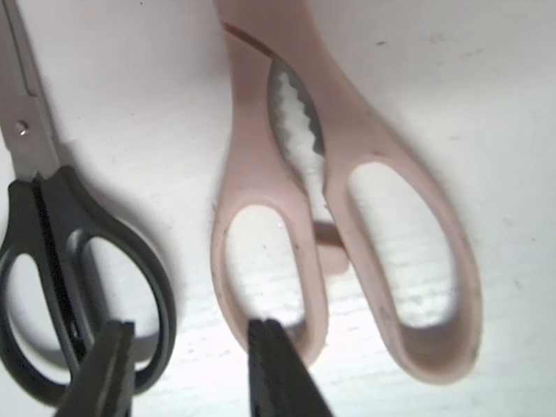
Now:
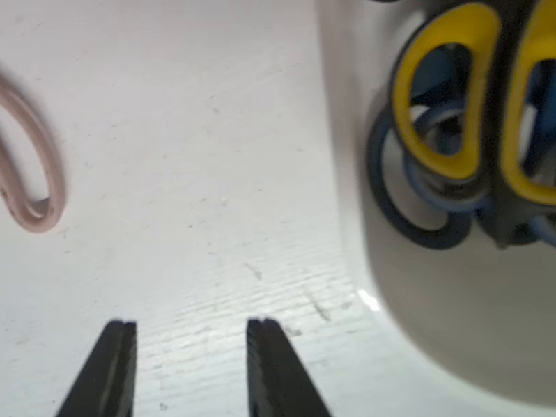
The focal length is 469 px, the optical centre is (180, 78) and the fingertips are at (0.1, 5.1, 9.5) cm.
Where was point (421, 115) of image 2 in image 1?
out of view
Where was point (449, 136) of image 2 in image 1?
out of view
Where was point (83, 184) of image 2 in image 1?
[506, 312]
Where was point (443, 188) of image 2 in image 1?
out of view
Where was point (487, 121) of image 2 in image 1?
out of view
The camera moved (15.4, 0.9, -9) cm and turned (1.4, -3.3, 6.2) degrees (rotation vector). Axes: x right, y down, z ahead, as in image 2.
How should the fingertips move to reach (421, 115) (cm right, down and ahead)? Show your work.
In image 1: out of view, so can't triangulate
Depth by eye ≈ 16.2 cm
Right of the camera = (x - centre x) × depth / focal length = (421 - 180) × 16.2 / 469 = 8.3 cm
Down from the camera = (y - centre y) × depth / focal length = (115 - 78) × 16.2 / 469 = 1.3 cm
From the fingertips = (right, down, depth) - fingertips = (8.3, 1.3, 16.2) - (0.1, 5.1, 9.5) = (8.2, -3.8, 6.7) cm
If I closed now, would that point be between the fingertips? no
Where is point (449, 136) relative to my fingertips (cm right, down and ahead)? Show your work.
In image 1: out of view, so can't triangulate
Depth by eye ≈ 16.1 cm
Right of the camera = (x - centre x) × depth / focal length = (449 - 180) × 16.1 / 469 = 9.2 cm
Down from the camera = (y - centre y) × depth / focal length = (136 - 78) × 16.1 / 469 = 2.0 cm
From the fingertips = (right, down, depth) - fingertips = (9.2, 2.0, 16.1) - (0.1, 5.1, 9.5) = (9.1, -3.1, 6.6) cm
If I closed now, would that point be between the fingertips? no
